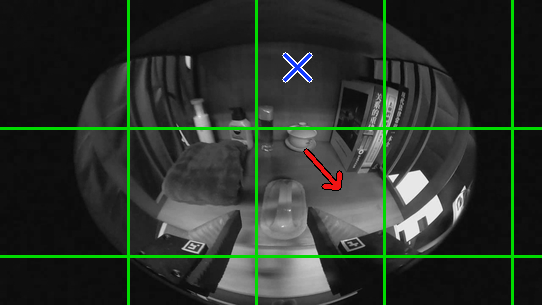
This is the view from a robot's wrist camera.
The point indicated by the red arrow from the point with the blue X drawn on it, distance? The point indicated by the red arrow and the point with the blue X drawn on it are 37.9 centimetres apart.
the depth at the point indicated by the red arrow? From where the picture was taken, the point indicated by the red arrow is about 28.9 centimetres away.
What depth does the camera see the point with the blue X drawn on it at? The point with the blue X drawn on it is at a depth of 31.0 centimetres.
